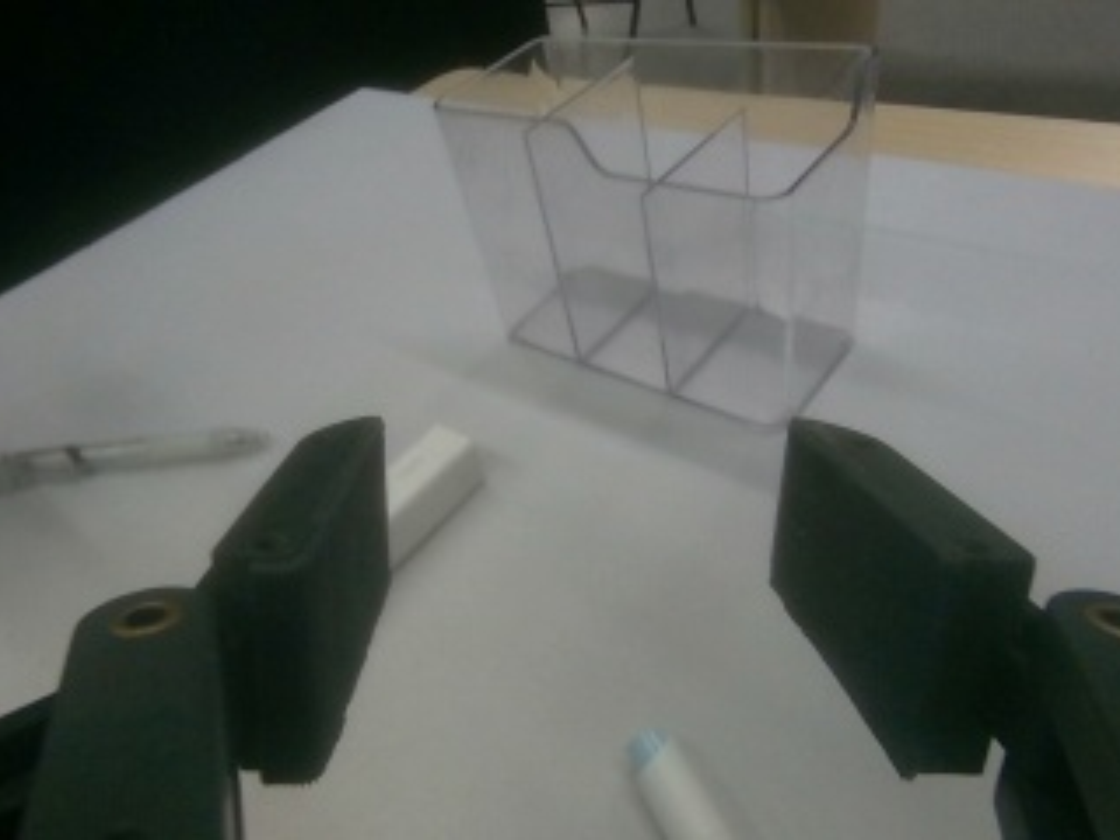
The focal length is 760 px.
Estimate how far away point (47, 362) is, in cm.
40.7
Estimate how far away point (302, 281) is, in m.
0.41
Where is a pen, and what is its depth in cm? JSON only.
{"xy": [5, 470], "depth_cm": 33.3}
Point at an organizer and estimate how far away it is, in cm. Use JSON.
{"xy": [722, 201], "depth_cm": 20.4}
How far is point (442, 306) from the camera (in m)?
0.36
